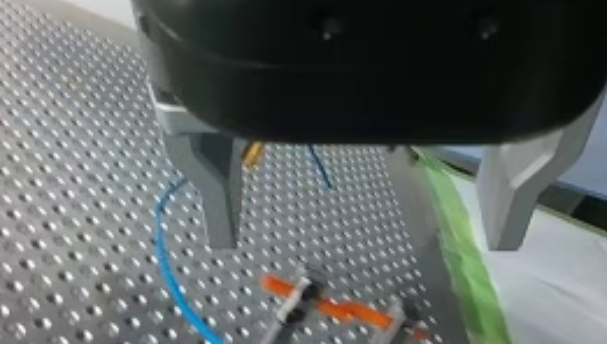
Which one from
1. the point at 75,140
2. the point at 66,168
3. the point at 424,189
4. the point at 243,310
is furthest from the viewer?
the point at 424,189

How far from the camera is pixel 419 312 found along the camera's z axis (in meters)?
0.50

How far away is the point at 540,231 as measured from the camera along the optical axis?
2.563ft

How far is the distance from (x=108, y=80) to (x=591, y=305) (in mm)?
501

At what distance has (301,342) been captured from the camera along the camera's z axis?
1.343 ft

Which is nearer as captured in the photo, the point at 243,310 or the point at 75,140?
the point at 243,310

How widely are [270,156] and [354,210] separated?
8.9 cm

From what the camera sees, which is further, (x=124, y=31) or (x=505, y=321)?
(x=124, y=31)

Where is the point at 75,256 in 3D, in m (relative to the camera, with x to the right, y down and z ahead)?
(-0.127, 0.047, 0.395)

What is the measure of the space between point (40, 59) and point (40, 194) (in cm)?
21.0

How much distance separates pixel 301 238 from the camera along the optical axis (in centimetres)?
52.0

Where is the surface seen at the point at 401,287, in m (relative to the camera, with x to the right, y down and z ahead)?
(0.072, 0.085, 0.518)

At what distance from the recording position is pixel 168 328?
14.66 inches

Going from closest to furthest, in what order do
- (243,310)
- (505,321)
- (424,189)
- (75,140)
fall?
(243,310)
(75,140)
(505,321)
(424,189)

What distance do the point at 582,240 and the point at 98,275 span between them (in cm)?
61.4

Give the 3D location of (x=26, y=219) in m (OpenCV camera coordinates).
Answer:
(-0.156, 0.027, 0.402)

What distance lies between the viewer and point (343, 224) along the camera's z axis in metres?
0.57

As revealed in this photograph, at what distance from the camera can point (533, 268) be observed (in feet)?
2.22

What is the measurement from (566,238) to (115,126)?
20.60 inches

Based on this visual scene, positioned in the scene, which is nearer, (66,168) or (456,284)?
(66,168)

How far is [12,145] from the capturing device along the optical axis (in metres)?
0.46

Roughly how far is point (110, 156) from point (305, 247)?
15.3cm

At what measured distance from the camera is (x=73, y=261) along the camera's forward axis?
388 millimetres
